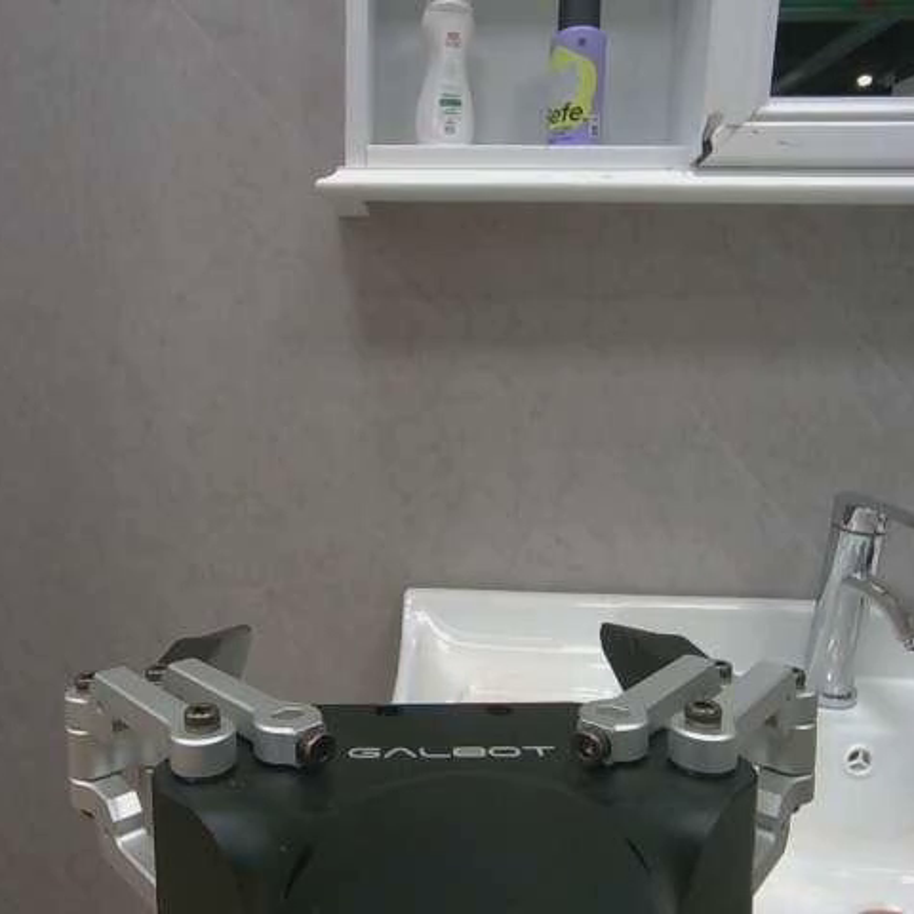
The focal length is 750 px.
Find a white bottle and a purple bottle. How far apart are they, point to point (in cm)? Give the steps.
White bottle: at (446, 103), depth ≈ 61.4 cm
Purple bottle: at (577, 56), depth ≈ 59.5 cm
Difference across the image ≈ 10.8 cm
Depth difference = 61.4 - 59.5 = 1.9 cm
Distance = √(difference across the image² + depth difference²) = √(10.8² + 1.9²) = 11.0 cm
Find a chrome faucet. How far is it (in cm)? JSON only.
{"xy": [852, 589], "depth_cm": 64.2}
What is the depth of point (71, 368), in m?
0.760
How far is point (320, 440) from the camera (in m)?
0.756
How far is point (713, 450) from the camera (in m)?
0.730
